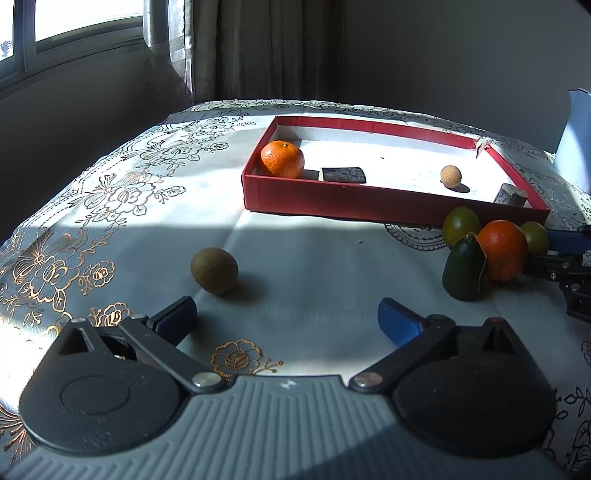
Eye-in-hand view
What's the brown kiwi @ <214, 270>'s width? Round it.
Roughly 3 cm.

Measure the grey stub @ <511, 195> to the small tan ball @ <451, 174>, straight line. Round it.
~7 cm

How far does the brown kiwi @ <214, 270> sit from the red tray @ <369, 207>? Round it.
roughly 13 cm

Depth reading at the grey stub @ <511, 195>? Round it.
21 cm from the camera.

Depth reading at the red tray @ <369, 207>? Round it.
That's 21 cm.

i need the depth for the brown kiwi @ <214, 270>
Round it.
Estimated at 15 cm.

